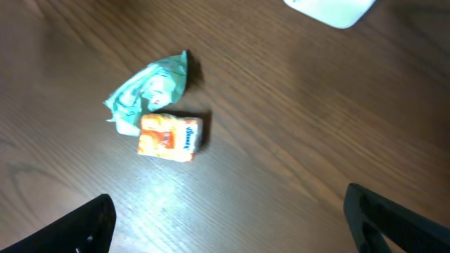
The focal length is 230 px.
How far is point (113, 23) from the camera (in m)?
0.31
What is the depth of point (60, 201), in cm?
32.6
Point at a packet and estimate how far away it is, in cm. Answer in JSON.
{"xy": [171, 133], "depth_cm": 27.2}
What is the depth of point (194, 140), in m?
0.27
